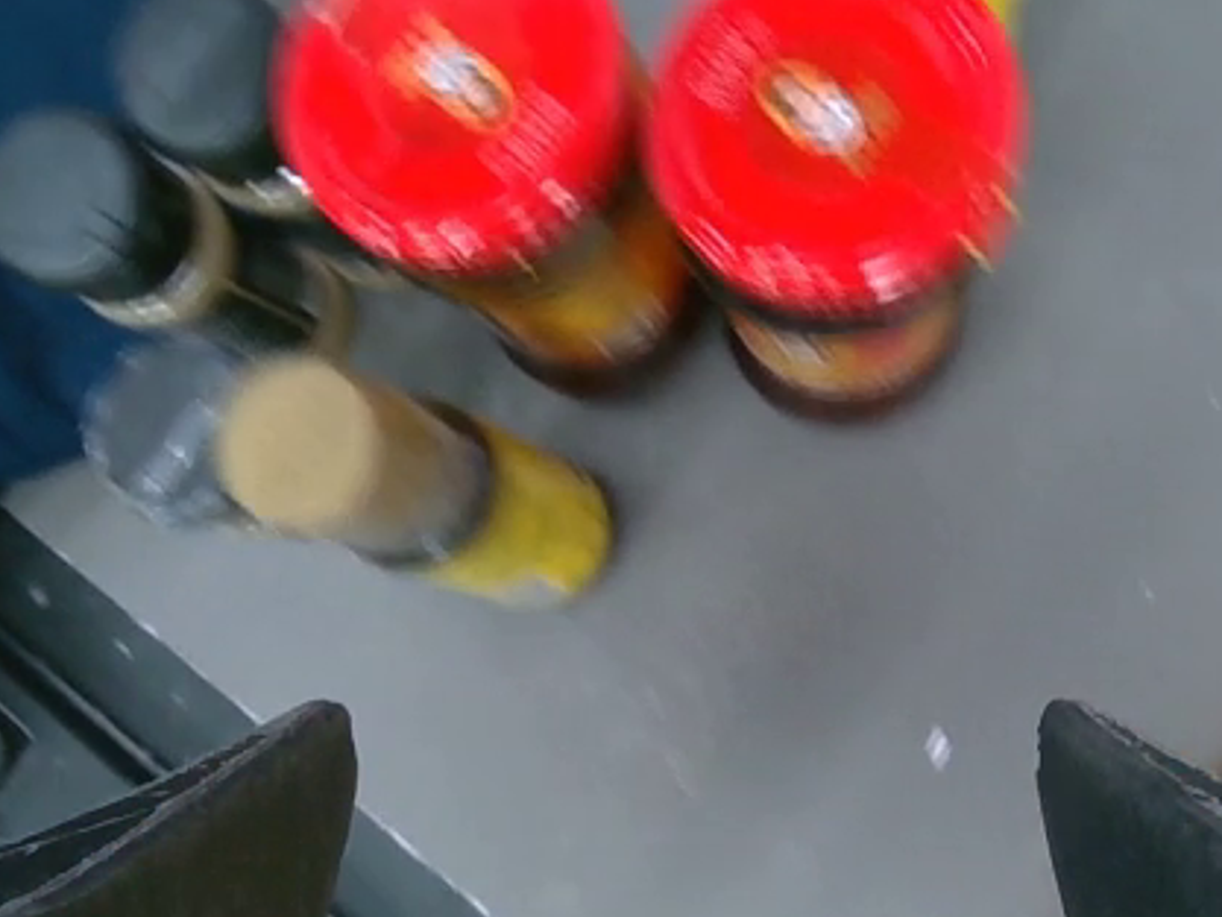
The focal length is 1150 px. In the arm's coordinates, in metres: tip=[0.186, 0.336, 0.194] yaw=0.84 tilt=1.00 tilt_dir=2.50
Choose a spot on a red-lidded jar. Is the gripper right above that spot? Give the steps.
Red-lidded jar: pixel (836, 115)
Spot straight below the gripper: (786, 719)
Gap right in the picture ≈ 0.017 m
Gap up in the picture ≈ 0.104 m
Picture right, in the arm's axes = (cos(yaw), sin(yaw)) = (cos(0.84), sin(0.84)) = (0.667, 0.745)
Picture up, in the arm's axes = (-sin(yaw), cos(yaw)) = (-0.745, 0.667)
Move = gap right · picture right + gap up · picture up = 0.017 · (0.667, 0.745) + 0.104 · (-0.745, 0.667) = (-0.066, 0.082) m
New position = tip + move = (0.186, 0.336) + (-0.066, 0.082) = (0.120, 0.418) m
Distance to move = √((-0.066)² + 0.082²) = 0.105 m
Lined up (within 0.02 m)? 0.105 ≥ 0.02, so no
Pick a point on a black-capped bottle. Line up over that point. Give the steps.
Black-capped bottle: pixel (83, 212)
Spot straight below the gripper: (786, 719)
Gap right in the picture ≈ -0.146 m
Gap up in the picture ≈ 0.108 m
Picture right, in the arm's axes = (cos(yaw), sin(yaw)) = (cos(0.84), sin(0.84)) = (0.667, 0.745)
Picture up, in the arm's axes = (-sin(yaw), cos(yaw)) = (-0.745, 0.667)
Move = gap right · picture right + gap up · picture up = -0.146 · (0.667, 0.745) + 0.108 · (-0.745, 0.667) = (-0.178, -0.037) m
New position = tip + move = (0.186, 0.336) + (-0.178, -0.037) = (0.008, 0.299) m
Distance to move = √((-0.178)² + (-0.037)²) = 0.182 m
Lined up already (within 0.02 m)? 0.182 ≥ 0.02, so no
